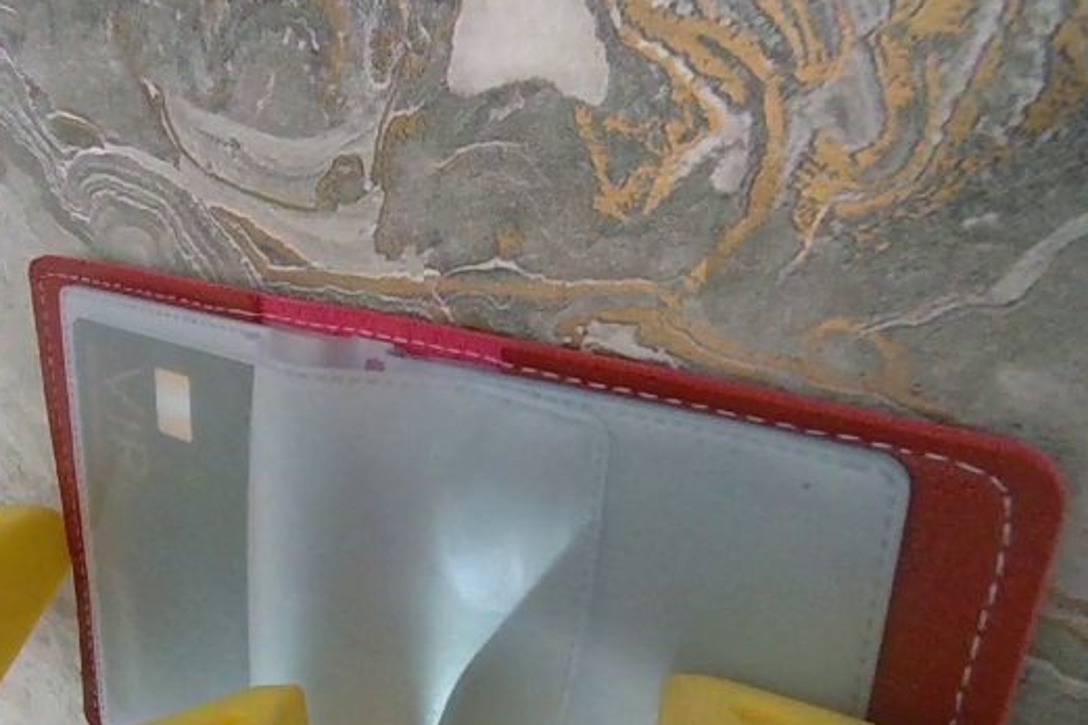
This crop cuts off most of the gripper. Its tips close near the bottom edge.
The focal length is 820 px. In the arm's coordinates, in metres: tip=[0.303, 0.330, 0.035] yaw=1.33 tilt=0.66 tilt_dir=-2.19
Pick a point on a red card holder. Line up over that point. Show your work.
Red card holder: pixel (976, 538)
Going straight down, the gripper lands at: (552, 664)
Error right in the image ≈ 0.045 m
Error up in the image ≈ 0.026 m
Image right, in the arm's axes = (cos(yaw), sin(yaw)) = (cos(1.33), sin(1.33)) = (0.238, 0.971)
Image up, in the arm's axes = (-sin(yaw), cos(yaw)) = (-0.971, 0.238)
Move = error right × image right + error up × image up = 0.045 × (0.238, 0.971) + 0.026 × (-0.971, 0.238) = (-0.015, 0.050) m
Target = tip + move = (0.303, 0.330) + (-0.015, 0.050) = (0.288, 0.380) m
Length of the move = √((-0.015)² + 0.050²) = 0.052 m
Already lined up (within 0.02 m)? 0.052 ≥ 0.02, so no
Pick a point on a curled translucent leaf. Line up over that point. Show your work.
Curled translucent leaf: pixel (445, 533)
Going straight down, the gripper lands at: (552, 664)
Error right in the image ≈ -0.015 m
Error up in the image ≈ 0.015 m
Image right, in the arm's axes = (cos(yaw), sin(yaw)) = (cos(1.33), sin(1.33)) = (0.238, 0.971)
Image up, in the arm's axes = (-sin(yaw), cos(yaw)) = (-0.971, 0.238)
Move = error right × image right + error up × image up = -0.015 × (0.238, 0.971) + 0.015 × (-0.971, 0.238) = (-0.018, -0.011) m
Target = tip + move = (0.303, 0.330) + (-0.018, -0.011) = (0.285, 0.319) m
Length of the move = √((-0.018)² + (-0.011)²) = 0.021 m
Already lined up (within 0.02 m)? 0.021 ≥ 0.02, so no
